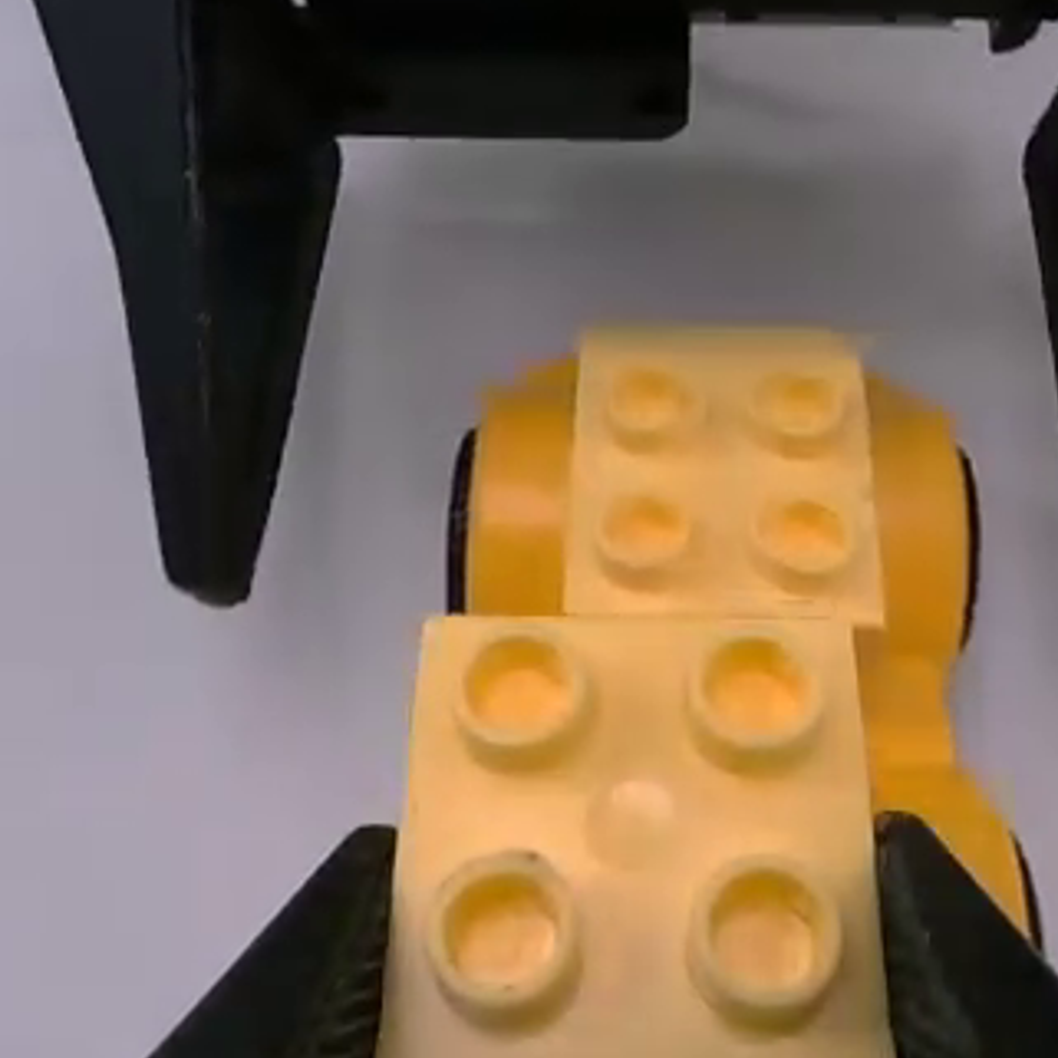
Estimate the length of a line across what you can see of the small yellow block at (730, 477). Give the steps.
True span ~ 3.1 cm
Opposite edges: (571, 477), (871, 477)
Apparent span = 871 - 571 = 300 px
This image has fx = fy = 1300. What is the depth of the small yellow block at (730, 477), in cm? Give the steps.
Distance from the camera = focal length * true span / apparent span = 1300 * 3.1 / 300 = 13.4 cm
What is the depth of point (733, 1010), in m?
0.078
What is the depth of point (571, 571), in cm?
12.7
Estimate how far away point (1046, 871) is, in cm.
15.0
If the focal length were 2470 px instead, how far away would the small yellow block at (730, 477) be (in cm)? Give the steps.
Distance from the camera = focal length * true span / apparent span = 2470 * 3.1 / 300 = 25.5 cm
